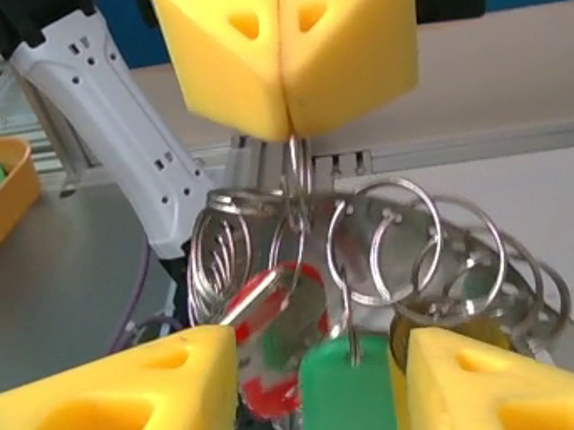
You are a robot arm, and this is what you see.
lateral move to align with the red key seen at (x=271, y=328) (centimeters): left: 0.9
